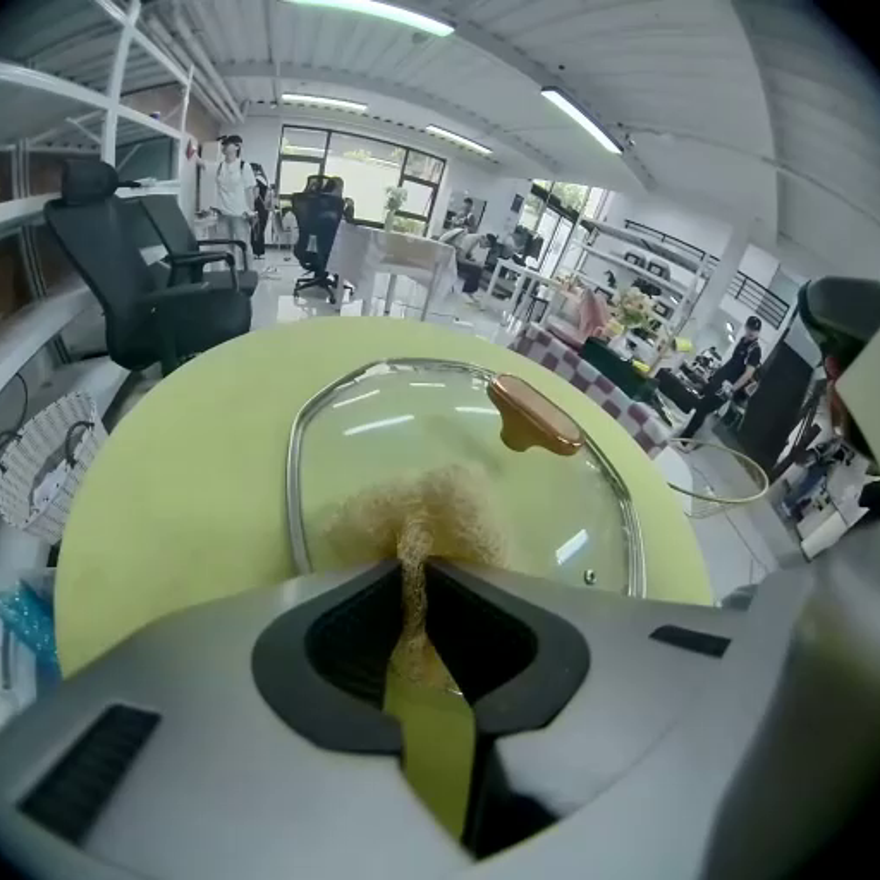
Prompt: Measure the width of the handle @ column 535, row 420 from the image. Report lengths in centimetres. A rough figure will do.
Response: about 4 centimetres

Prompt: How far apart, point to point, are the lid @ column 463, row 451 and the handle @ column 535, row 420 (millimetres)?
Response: about 76 millimetres

